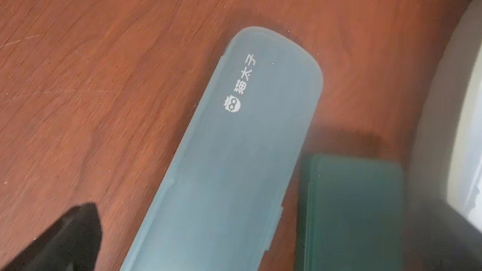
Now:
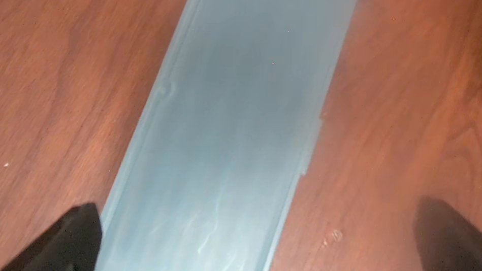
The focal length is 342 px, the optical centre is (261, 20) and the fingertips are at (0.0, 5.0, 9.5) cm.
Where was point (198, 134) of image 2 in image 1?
[191, 217]
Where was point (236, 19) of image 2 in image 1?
[227, 129]
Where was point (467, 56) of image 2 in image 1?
[383, 149]
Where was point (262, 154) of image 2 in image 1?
[237, 233]
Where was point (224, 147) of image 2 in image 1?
[209, 228]
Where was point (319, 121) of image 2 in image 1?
[280, 208]
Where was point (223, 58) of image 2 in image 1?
[216, 159]
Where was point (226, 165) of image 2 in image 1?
[210, 242]
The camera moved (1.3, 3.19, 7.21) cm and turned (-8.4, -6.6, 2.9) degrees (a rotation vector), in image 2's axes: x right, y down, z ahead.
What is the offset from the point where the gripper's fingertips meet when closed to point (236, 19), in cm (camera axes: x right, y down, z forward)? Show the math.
In image 1: (227, 129)
Lens distortion: small, but non-square pixels can throw off triangulation
Depth ~ 16.3 cm
Right of the camera = (x - centre x) * depth / focal length = (236 - 261) * 16.3 / 342 = -1.2 cm
Down from the camera = (y - centre y) * depth / focal length = (19 - 20) * 16.3 / 342 = 0.0 cm
Offset = (right, down, depth) - fingertips = (-1.2, 0.0, 16.3) - (0.0, 5.0, 9.5) = (-1.2, -5.0, 6.8) cm
Between the fingers? no
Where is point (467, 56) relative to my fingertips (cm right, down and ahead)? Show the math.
In image 1: (383, 149)
Lens distortion: small
Without the rotation = (383, 149) rotated by (8.4, 6.6, -2.9) degrees = (428, 92)
Parallax in x = 428 - 467 = -39 px
Pixels from centre = 428 - 261 = 167 px
Depth = (focal length * move right - pixels from centre * move ahead) / parallax = (342 * 1.3 - 167 * 7.21) / (-39) = (444.6 - 1204.07) / (-39) = -759.47 / (-39) = 19.5 cm
Right of the camera = (x - centre x) * depth / focal length = (467 - 261) * 19.5 / 342 = 11.7 cm
Down from the camera = (y - centre y) * depth / focal length = (56 - 20) * 19.5 / 342 = 2.1 cm
Offset = (right, down, depth) - fingertips = (11.7, 2.1, 19.5) - (0.0, 5.0, 9.5) = (11.7, -2.9, 10.0) cm
Between the fingers? no
